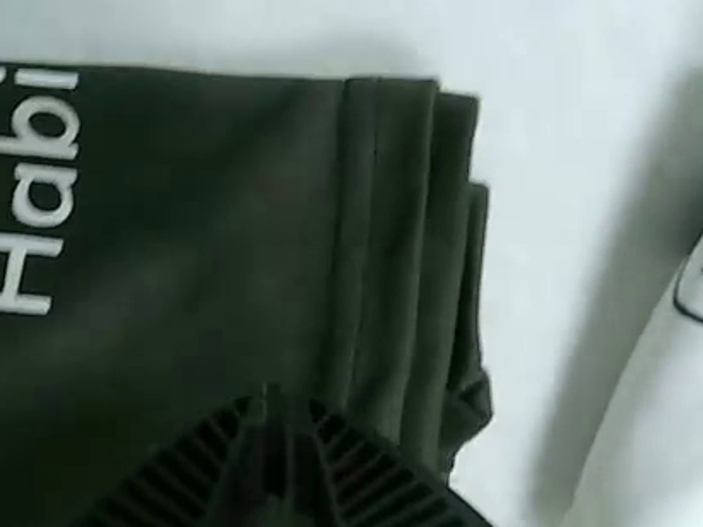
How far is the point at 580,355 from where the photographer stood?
186 mm

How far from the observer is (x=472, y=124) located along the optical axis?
0.172m

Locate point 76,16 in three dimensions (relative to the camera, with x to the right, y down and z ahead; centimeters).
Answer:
(-6.1, -5.4, 17.2)

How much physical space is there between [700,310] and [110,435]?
0.127 metres

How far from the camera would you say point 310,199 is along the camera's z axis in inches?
6.57

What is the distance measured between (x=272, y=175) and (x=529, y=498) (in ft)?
0.336

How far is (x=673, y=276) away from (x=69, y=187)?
138mm

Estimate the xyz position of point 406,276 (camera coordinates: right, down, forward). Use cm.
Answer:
(1.2, 0.3, 16.5)

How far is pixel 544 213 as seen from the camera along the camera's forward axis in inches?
7.11

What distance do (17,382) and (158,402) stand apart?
3.0cm

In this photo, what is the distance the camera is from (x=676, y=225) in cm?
18.2

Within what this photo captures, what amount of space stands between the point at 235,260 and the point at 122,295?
2.5 centimetres

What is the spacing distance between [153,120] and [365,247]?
53mm

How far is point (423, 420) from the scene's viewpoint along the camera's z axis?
0.553 feet

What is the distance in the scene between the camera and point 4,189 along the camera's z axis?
164 millimetres

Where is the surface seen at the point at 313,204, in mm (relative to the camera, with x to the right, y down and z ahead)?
(-8, -13, 167)

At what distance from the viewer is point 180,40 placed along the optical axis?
0.173m

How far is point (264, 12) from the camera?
173mm
